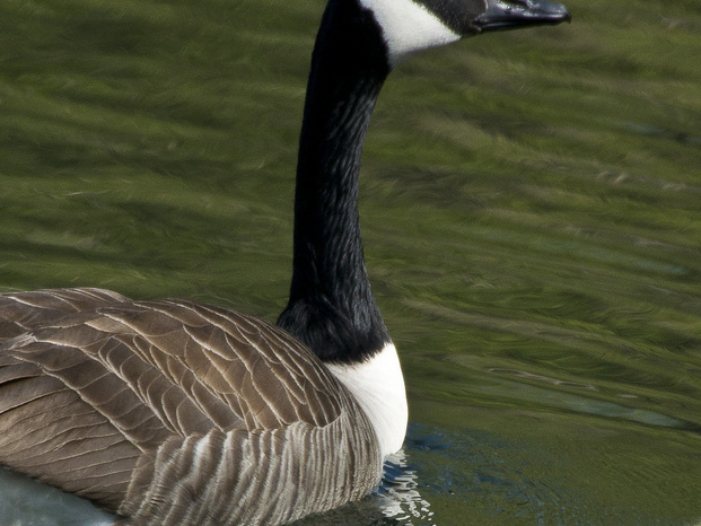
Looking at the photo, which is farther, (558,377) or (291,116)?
(291,116)

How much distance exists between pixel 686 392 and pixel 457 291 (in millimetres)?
2869

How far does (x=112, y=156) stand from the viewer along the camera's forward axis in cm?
2557

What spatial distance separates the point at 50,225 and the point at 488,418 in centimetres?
444

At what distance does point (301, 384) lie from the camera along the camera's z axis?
17.2 meters

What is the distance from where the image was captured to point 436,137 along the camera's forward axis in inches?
1075

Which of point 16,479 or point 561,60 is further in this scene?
point 561,60

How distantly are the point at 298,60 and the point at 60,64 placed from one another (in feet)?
5.39

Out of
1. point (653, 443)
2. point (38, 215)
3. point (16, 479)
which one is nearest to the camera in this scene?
point (16, 479)

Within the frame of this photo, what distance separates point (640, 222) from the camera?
2468 cm

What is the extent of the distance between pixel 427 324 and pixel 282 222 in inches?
83.4

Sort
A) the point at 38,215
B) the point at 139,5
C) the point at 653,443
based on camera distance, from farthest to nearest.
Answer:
the point at 139,5 → the point at 38,215 → the point at 653,443

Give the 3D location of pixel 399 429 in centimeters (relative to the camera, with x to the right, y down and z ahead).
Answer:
(21, 73, 1883)

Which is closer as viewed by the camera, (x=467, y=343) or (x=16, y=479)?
(x=16, y=479)

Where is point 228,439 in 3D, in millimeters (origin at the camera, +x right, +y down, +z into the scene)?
(-467, 676, 16392)

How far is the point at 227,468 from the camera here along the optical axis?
646 inches

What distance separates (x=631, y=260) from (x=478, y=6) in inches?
183

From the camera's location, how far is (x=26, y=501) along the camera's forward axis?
1565 centimetres

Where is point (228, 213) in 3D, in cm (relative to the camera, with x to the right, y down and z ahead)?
(-69, -28, 2435)

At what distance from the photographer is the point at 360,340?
19.0m

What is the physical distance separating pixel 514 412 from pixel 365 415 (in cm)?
202

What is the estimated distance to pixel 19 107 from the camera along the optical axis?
26597 mm

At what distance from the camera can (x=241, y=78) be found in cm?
2783
